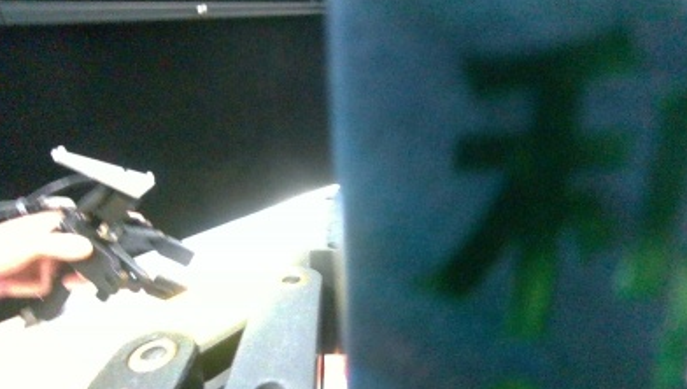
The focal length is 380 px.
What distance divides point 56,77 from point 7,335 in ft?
2.79

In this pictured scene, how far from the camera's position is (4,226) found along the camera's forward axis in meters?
0.34

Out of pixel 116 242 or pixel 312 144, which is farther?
pixel 312 144

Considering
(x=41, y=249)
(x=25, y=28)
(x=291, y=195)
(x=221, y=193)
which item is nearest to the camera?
(x=41, y=249)

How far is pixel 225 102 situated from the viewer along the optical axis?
1.27 m

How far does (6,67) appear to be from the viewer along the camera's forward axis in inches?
36.37

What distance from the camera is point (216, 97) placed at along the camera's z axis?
4.118ft

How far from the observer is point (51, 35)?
96.5cm

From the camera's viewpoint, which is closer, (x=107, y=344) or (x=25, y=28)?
(x=107, y=344)

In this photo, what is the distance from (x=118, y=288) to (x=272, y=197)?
44.33 inches

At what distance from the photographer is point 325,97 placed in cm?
151.4

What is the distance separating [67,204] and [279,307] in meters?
0.39

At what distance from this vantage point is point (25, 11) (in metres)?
0.92

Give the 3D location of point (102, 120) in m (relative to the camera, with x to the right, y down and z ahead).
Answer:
(-0.674, -0.209, 1.067)

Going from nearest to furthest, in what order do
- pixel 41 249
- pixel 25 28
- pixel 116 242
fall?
pixel 41 249
pixel 116 242
pixel 25 28

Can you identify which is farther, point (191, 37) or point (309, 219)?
point (191, 37)

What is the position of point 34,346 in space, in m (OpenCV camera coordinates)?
(-0.289, 0.142, 0.358)

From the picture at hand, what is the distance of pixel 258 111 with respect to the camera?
1.35m

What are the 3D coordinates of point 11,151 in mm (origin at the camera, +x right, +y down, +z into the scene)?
(-833, -108, 959)

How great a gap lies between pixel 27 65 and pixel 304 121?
82.8 cm

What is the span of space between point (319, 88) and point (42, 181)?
0.93 meters

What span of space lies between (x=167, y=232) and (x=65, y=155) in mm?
987

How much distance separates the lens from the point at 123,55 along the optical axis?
3.510 ft
